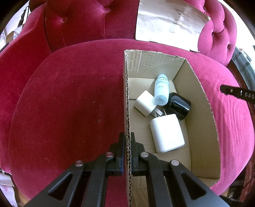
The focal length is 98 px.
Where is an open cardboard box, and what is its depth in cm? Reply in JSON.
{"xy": [127, 95], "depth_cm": 9.8}
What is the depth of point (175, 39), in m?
0.289
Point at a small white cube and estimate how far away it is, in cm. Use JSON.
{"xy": [145, 105], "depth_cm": 13.8}
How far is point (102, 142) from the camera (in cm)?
13.9
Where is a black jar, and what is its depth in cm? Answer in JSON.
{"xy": [179, 106], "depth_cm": 13.7}
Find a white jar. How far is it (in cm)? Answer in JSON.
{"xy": [167, 133], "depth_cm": 12.2}
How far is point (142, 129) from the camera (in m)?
0.149
